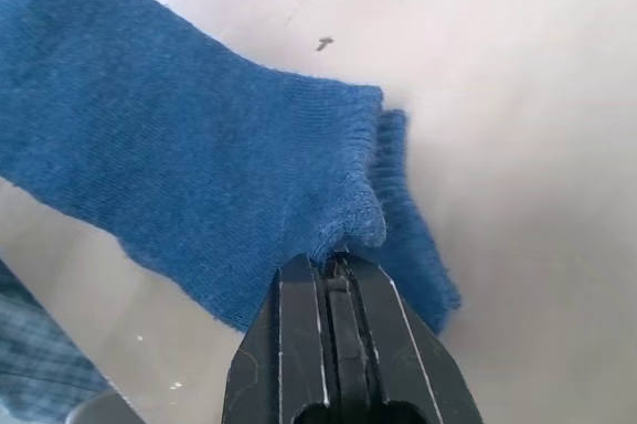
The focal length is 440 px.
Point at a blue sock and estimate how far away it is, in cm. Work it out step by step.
Location: (223, 165)
Edges: (116, 236), (206, 35)
Apparent size = √((206 - 116)² + (236 - 35)²) = 220 px
True size ≈ 6.8 cm
Depth = focal length · true size / apparent size = 440 · 6.8 / 220 = 13.6 cm
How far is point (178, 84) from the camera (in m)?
0.130
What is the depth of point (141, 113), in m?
0.126
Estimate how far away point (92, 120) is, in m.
0.122
